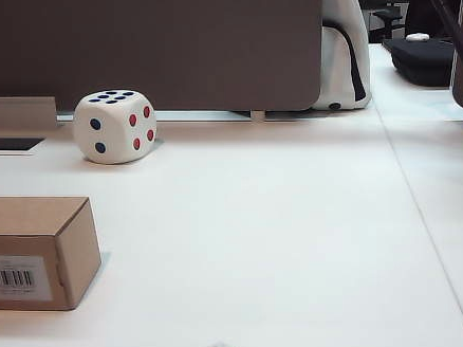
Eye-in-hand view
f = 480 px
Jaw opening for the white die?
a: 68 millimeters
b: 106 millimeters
b: 106 millimeters
